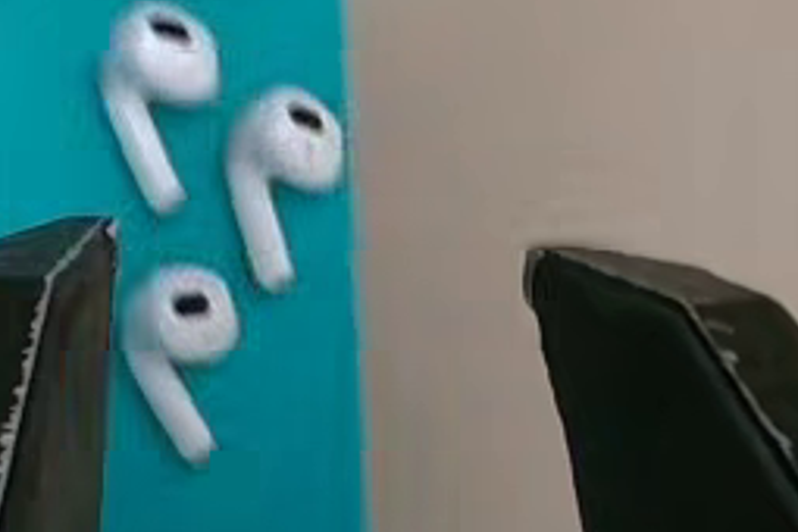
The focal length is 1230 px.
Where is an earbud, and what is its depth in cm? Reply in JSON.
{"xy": [158, 51], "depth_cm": 17.7}
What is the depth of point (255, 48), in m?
0.188
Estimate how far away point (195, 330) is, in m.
0.185
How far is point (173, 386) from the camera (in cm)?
18.6
